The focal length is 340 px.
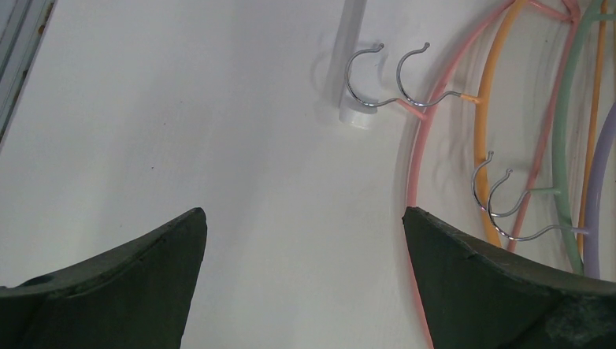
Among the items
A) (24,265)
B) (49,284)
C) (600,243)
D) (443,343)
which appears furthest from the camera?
(600,243)

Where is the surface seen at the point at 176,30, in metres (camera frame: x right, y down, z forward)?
(-0.118, -0.130, 0.303)

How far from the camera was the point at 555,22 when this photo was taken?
33.1 centimetres

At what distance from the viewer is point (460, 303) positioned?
3.76 inches

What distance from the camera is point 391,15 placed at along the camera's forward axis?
30.6 centimetres

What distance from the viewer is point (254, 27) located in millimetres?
308

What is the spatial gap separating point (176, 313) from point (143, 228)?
184 mm

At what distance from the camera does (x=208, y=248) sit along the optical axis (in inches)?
10.94

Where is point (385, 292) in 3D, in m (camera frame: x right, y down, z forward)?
(0.065, 0.099, 0.283)

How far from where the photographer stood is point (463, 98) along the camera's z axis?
0.30 metres

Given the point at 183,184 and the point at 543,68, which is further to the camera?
the point at 543,68

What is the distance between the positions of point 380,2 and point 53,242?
34.4 centimetres

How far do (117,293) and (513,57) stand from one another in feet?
1.22

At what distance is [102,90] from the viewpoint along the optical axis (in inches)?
11.43

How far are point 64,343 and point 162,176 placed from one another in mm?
235

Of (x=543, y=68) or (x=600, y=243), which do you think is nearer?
(x=600, y=243)

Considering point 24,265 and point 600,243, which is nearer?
point 24,265

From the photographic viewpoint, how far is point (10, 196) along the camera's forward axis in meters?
0.27

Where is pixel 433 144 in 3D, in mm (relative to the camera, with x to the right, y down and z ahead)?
(113, -27, 304)

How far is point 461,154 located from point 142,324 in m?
0.29

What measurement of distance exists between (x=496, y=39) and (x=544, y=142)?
0.347 ft

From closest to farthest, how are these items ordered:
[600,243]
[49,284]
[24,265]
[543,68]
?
[49,284] < [24,265] < [600,243] < [543,68]

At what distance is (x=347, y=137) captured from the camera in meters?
0.30
